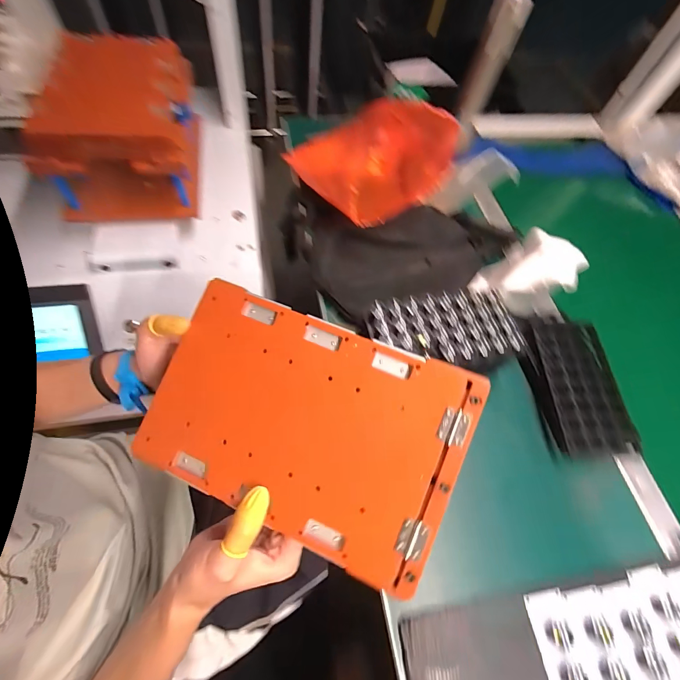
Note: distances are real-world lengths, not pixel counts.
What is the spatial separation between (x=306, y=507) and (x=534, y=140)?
96.9cm

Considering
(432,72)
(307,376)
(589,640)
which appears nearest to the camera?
(307,376)

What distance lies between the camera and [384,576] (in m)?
0.249

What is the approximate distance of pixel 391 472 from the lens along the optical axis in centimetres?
26.2

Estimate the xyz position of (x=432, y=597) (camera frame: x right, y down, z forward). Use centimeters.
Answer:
(10.0, 27.9, 38.0)

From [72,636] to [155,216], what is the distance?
0.539m

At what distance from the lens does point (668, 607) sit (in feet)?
1.247

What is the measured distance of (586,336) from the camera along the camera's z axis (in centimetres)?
52.0

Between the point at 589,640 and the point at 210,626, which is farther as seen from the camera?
the point at 210,626

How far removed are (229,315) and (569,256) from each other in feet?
1.514

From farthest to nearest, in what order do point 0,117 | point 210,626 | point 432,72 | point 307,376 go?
point 432,72 > point 0,117 > point 210,626 > point 307,376

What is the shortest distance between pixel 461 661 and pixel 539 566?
133mm

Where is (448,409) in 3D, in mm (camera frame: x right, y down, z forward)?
(81, 52, 262)

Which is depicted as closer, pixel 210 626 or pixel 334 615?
pixel 210 626

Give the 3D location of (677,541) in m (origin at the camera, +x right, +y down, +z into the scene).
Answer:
(0.411, 0.245, 0.429)

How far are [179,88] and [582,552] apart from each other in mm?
850

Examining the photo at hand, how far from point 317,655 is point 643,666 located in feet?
1.557

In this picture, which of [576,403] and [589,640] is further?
[576,403]

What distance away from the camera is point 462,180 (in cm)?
55.7

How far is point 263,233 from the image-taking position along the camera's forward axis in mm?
1074

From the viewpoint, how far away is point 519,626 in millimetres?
371

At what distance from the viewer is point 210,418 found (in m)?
0.293

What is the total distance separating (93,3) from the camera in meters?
1.340
